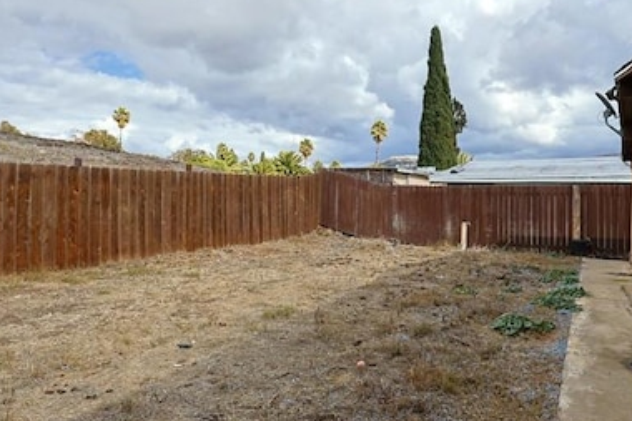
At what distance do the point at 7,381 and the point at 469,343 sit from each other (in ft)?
11.9

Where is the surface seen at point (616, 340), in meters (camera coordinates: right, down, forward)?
(2.65, 1.14, 4.14)

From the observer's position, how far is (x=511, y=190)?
36.6ft

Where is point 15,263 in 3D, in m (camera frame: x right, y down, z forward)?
(-4.37, 0.77, 7.09)

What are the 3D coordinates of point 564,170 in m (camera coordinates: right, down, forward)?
(9.07, -1.46, 17.02)

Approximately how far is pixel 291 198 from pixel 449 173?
342 inches

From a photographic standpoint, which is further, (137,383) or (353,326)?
(353,326)

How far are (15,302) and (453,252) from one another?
8.33 metres

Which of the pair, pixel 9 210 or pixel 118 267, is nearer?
pixel 9 210

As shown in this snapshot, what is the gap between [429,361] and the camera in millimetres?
3711

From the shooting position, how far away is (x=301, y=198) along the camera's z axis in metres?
13.2

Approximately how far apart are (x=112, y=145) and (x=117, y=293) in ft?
58.4

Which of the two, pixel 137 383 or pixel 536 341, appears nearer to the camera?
pixel 137 383

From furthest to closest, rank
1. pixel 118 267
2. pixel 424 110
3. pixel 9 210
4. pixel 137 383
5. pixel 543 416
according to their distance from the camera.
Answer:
pixel 424 110 > pixel 118 267 > pixel 9 210 > pixel 137 383 > pixel 543 416

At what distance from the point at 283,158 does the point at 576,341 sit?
1784 cm

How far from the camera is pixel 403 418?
2820 millimetres

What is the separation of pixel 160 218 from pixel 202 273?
1.93 meters

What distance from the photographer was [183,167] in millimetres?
17191

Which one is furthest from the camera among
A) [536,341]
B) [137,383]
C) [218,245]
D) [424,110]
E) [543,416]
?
[424,110]

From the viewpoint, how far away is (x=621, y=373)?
133 inches

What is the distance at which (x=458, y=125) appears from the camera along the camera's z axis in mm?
44215

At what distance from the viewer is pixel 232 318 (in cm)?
523

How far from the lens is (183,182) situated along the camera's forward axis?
32.2 ft
